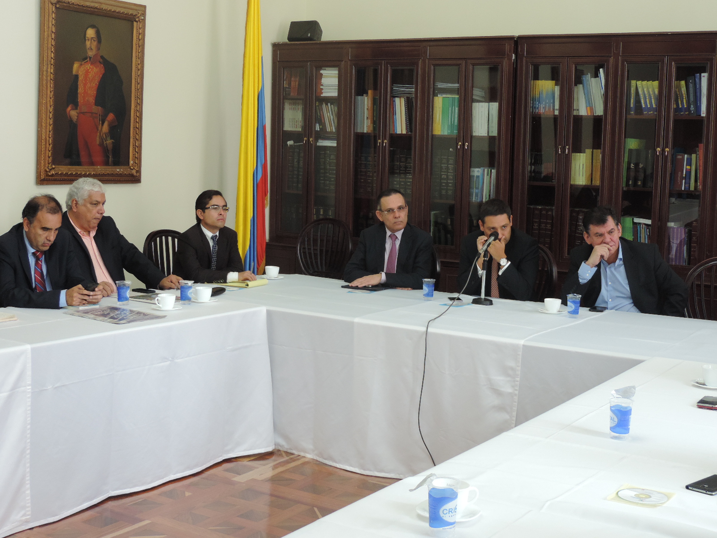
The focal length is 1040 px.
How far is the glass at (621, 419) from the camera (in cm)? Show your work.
Endpoints: (621, 397), (617, 439)
Actual size ≈ 12.5 cm
Size in the image = √((621 − 617)² + (439 − 397)²) = 42 px
Distance from the camera = focal length × actual size ÷ size in the image = 1040 × 12.5 ÷ 42 = 309.5 cm
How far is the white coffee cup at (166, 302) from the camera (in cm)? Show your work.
Endpoints: (155, 301), (175, 301)
Actual size ≈ 9.9 cm
Size in the image = 175 − 155 = 20 px
Distance from the camera = focal length × actual size ÷ size in the image = 1040 × 9.9 ÷ 20 = 514.8 cm
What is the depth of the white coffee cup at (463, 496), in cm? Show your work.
Endpoints: (435, 475), (467, 506)
Actual size ≈ 10.4 cm
Size in the image = √((467 − 435)² + (506 − 475)²) = 45 px
Distance from the camera = focal length × actual size ÷ size in the image = 1040 × 10.4 ÷ 45 = 240.4 cm
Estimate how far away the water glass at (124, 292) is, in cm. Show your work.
Endpoints: (123, 280), (123, 302)
Actual size ≈ 11.4 cm
Size in the image = 302 − 280 = 22 px
Distance from the camera = focal length × actual size ÷ size in the image = 1040 × 11.4 ÷ 22 = 538.9 cm
